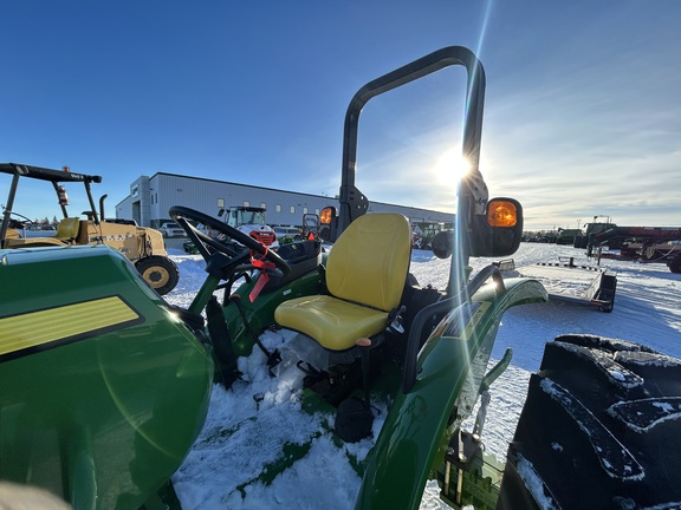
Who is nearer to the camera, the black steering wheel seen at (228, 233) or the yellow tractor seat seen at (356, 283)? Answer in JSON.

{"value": "black steering wheel"}

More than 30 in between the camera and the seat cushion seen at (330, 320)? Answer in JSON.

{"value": true}

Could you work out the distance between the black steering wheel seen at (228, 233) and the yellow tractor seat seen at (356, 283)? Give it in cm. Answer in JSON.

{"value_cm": 59.6}

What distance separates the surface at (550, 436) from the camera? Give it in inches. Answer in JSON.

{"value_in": 37.9}

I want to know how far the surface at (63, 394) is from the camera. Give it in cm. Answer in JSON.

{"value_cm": 79.0}

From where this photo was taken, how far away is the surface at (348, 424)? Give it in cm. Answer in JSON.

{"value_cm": 124.0}

